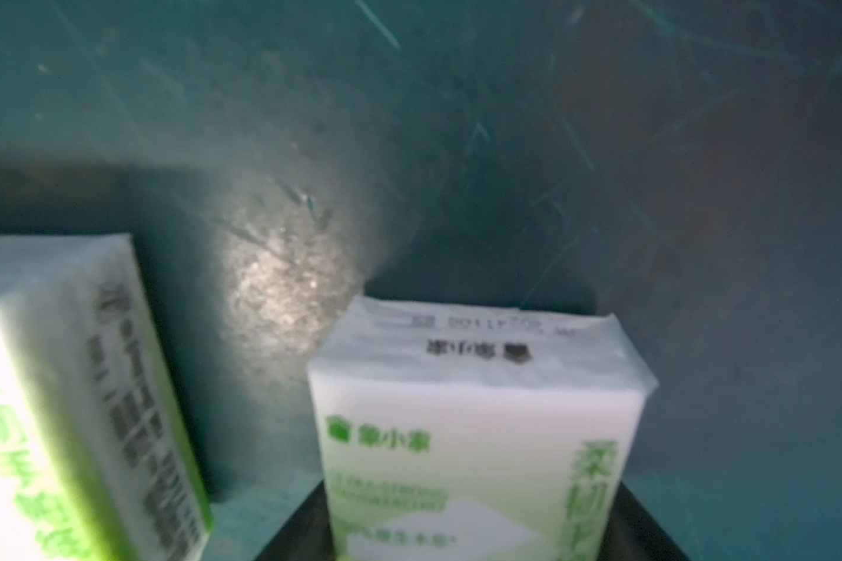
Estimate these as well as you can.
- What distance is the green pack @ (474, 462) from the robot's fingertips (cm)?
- 3.8 cm, roughly.
